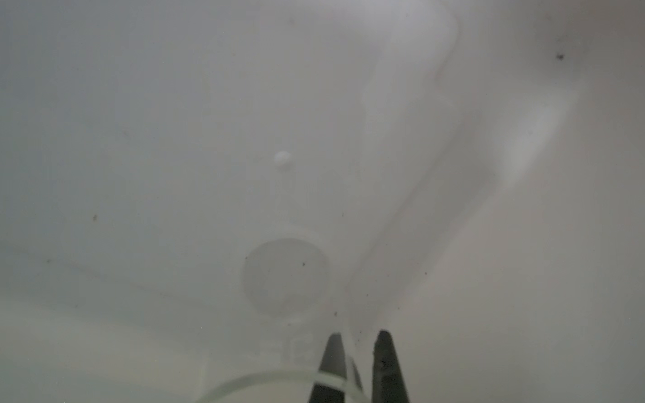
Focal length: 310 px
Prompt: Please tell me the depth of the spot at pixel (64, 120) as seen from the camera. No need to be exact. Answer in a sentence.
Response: From the lens, the spot at pixel (64, 120) is about 9 centimeters away.

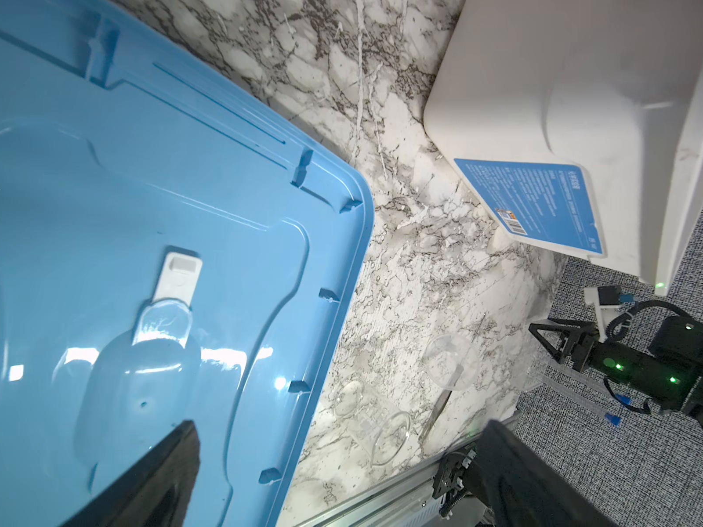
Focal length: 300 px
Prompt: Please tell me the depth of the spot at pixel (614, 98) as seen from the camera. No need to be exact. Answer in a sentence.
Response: From the lens, the spot at pixel (614, 98) is about 16 centimeters away.

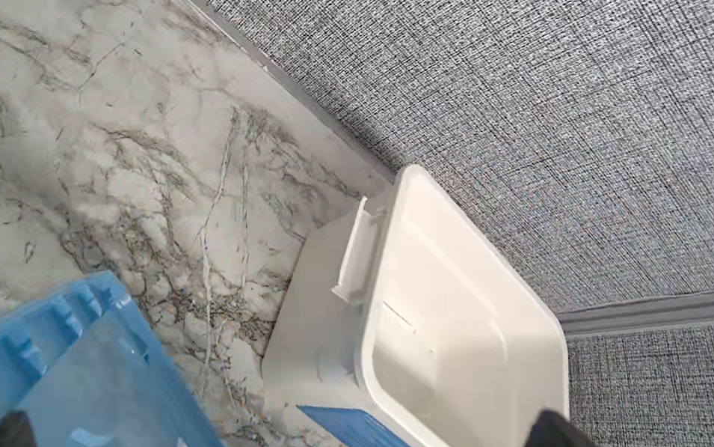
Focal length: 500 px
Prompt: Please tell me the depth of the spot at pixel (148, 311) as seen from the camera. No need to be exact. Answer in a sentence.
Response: From the lens, the spot at pixel (148, 311) is about 46 centimeters away.

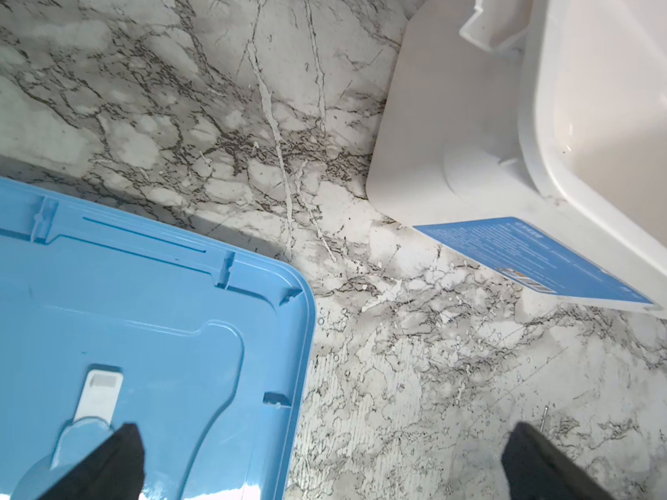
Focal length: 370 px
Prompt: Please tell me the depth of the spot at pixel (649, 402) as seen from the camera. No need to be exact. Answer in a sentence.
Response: From the lens, the spot at pixel (649, 402) is about 54 centimeters away.

